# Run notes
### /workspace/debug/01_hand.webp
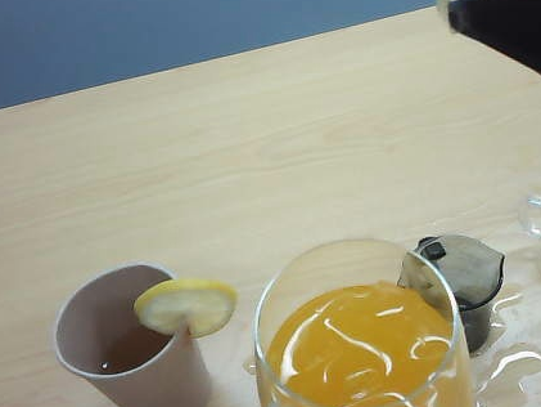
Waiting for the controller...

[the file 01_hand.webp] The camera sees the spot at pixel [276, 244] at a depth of 47.9 centimeters.
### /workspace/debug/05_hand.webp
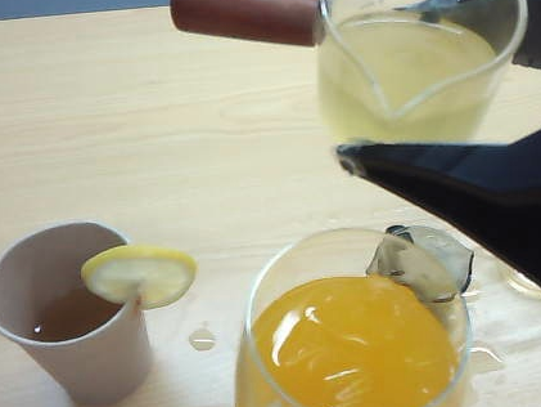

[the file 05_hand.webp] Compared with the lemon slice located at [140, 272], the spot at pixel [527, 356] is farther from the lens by 7.1 centimeters.
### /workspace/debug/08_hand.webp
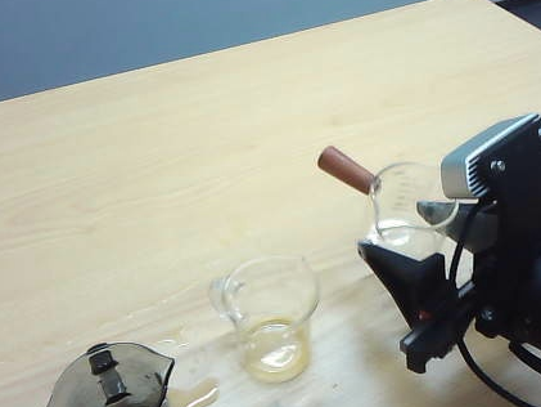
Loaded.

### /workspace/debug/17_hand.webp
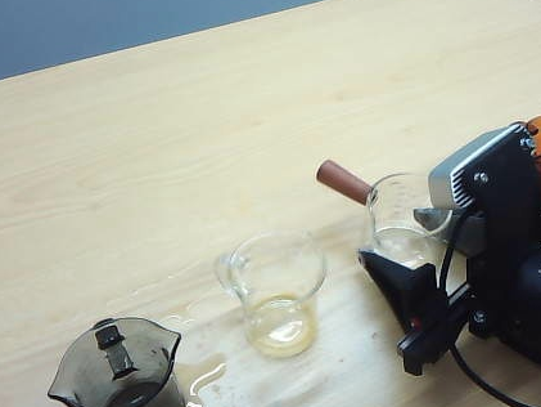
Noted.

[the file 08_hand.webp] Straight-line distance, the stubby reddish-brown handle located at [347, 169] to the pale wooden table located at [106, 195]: 23.2 centimeters.
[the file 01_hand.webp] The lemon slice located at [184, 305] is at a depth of 32.1 centimeters.
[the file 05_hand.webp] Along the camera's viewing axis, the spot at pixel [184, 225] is 45.1 centimeters out.
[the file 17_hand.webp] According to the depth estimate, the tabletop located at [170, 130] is 56.3 centimeters from the camera.
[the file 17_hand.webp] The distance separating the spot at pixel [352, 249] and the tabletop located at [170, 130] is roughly 22.2 centimeters.
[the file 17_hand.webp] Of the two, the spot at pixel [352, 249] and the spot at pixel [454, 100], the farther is the spot at pixel [454, 100].
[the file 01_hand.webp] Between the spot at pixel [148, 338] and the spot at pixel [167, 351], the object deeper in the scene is the spot at pixel [148, 338].
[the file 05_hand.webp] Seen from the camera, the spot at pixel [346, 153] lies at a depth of 18.9 centimeters.
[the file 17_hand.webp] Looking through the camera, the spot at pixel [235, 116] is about 57.4 centimeters away.
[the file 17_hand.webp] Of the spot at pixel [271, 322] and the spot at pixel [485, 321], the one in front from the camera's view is the spot at pixel [485, 321].
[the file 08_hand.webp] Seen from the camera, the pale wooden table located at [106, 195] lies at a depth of 52.9 centimeters.
